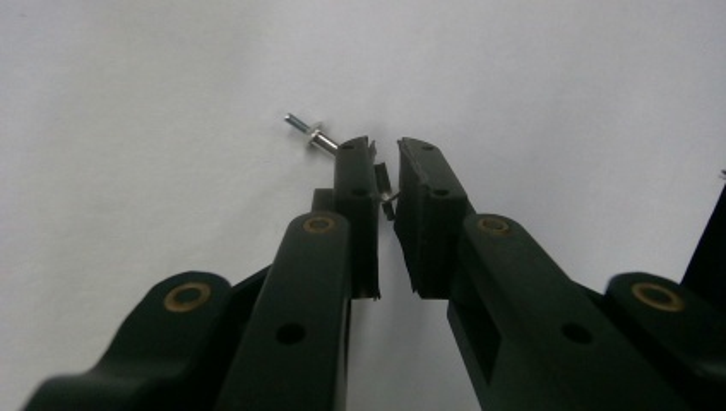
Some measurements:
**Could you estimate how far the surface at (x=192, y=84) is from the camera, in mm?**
Close to 110 millimetres.

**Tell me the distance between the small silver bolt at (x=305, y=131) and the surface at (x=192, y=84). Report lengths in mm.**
Around 36 millimetres.

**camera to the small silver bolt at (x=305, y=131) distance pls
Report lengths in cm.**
About 11.3 centimetres.

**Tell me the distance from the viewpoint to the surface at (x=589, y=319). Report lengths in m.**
Somewhere near 0.056 metres.

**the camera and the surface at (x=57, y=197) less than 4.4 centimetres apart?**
no

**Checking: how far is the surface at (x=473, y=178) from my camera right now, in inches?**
It's 4.7 inches away.

